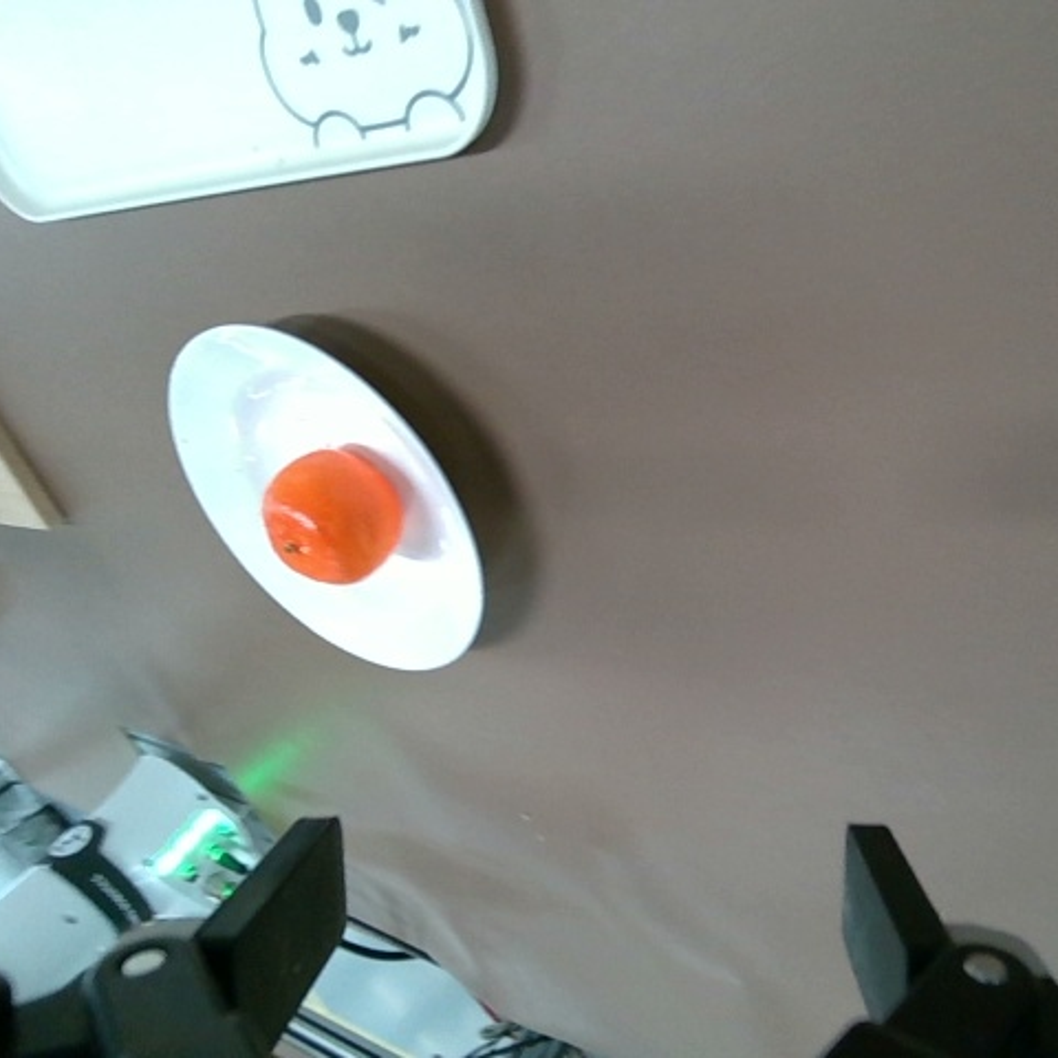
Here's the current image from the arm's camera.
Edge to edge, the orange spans 0.073 m.
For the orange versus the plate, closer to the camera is the orange.
